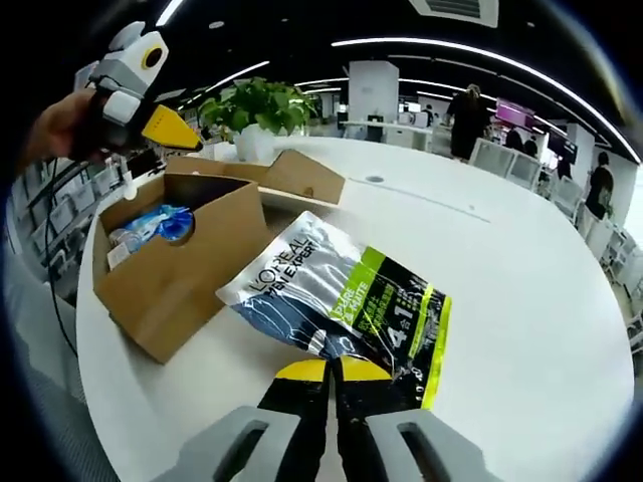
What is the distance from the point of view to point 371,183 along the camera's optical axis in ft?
1.350

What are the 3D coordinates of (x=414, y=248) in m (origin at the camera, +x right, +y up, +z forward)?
(0.098, 0.011, 0.236)

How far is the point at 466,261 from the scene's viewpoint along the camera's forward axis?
0.714 ft

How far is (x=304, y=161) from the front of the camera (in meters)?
0.189

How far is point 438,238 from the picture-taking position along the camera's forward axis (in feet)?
0.835

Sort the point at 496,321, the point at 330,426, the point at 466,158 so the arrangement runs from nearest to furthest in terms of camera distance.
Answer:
the point at 330,426
the point at 496,321
the point at 466,158

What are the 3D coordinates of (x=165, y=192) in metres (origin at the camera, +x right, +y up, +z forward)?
(-0.305, 0.121, 0.290)

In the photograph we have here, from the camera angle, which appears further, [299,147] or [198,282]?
[299,147]

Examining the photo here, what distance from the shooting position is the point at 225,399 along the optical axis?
0.108 m

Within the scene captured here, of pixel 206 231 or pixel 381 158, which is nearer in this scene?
pixel 206 231

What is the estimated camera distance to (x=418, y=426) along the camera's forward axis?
0.047m

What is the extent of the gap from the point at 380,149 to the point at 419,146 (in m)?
2.571

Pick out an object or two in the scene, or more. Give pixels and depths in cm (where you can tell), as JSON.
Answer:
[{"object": "white table", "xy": [522, 291]}, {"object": "brown cardboard shoe box", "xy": [181, 263], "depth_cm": 12.0}, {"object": "potted plant", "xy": [256, 108], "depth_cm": 49.2}, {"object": "blue packet", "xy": [151, 225], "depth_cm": 23.7}]

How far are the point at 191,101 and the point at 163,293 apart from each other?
23.423ft

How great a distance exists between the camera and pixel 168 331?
11.9 centimetres

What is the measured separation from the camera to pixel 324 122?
15.943 feet

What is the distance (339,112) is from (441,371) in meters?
5.972
